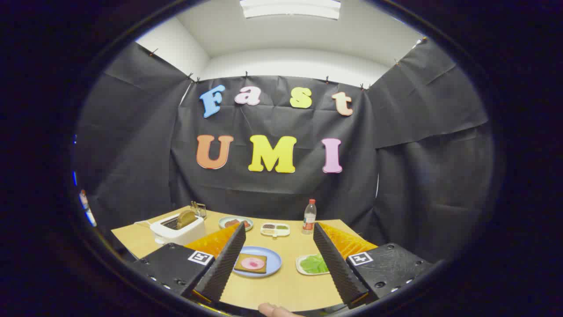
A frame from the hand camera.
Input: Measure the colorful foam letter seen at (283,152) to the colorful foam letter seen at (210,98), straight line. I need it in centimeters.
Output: Estimated: 90.1 centimetres.
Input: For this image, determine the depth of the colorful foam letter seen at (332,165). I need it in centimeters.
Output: Approximately 109.7 centimetres.
